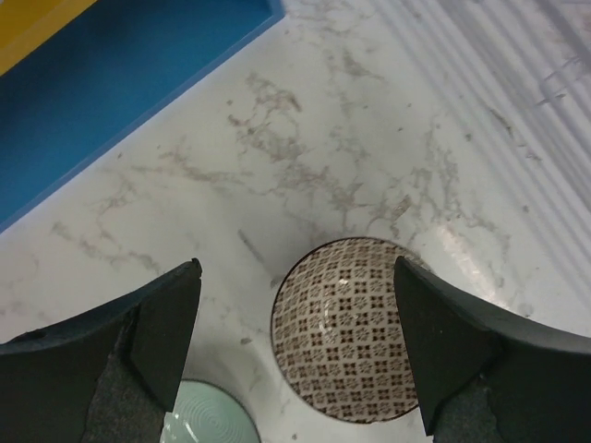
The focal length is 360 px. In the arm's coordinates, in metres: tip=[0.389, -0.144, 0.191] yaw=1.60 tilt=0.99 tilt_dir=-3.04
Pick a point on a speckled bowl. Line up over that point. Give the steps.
Speckled bowl: at (339, 350)
Where the gripper would land: (314, 265)
Error right in the image ≈ 0.014 m
Error up in the image ≈ -0.064 m
Image right, in the arm's axes = (cos(yaw), sin(yaw)) = (cos(1.60), sin(1.60)) = (-0.029, 1.000)
Image up, in the arm's axes = (-sin(yaw), cos(yaw)) = (-1.000, -0.029)
Move = error right · image right + error up · image up = 0.014 · (-0.029, 1.000) + (-0.064) · (-1.000, -0.029) = (0.064, 0.016) m
Goal = tip + move = (0.389, -0.144) + (0.064, 0.016) = (0.453, -0.128) m
Length of the move = √(0.064² + 0.016²) = 0.066 m
Lined up before moving (within 0.02 m)? 0.066 ≥ 0.02, so no
